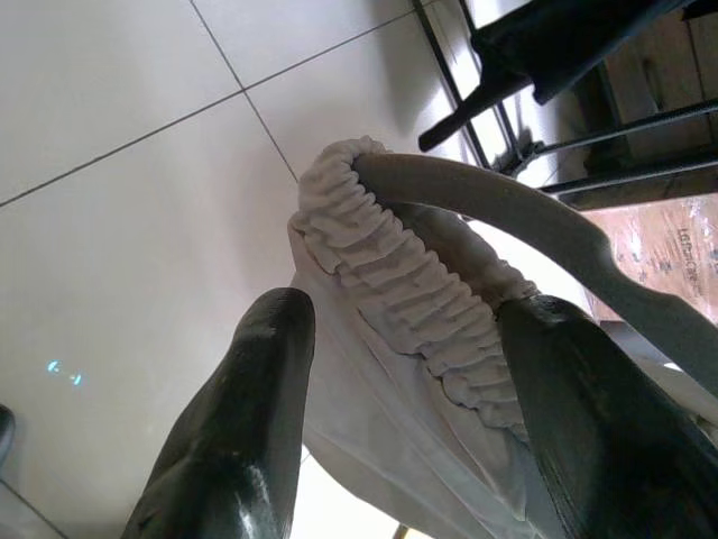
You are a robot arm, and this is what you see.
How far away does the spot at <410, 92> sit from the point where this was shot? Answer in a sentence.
In this image, the depth of the spot at <410, 92> is roughly 946 millimetres.

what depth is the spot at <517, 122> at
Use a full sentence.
The camera's distance to the spot at <517, 122> comes out to 1167 millimetres.

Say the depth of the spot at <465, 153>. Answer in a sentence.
The z-distance from the camera to the spot at <465, 153> is 1049 millimetres.

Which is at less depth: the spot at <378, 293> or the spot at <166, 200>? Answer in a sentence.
Of the spot at <166, 200> and the spot at <378, 293>, the one nearer the lens is the spot at <378, 293>.

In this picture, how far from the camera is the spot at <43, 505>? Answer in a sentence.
Measured from the camera, the spot at <43, 505> is 556 millimetres away.

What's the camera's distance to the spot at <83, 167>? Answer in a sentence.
The z-distance from the camera to the spot at <83, 167> is 593 millimetres.

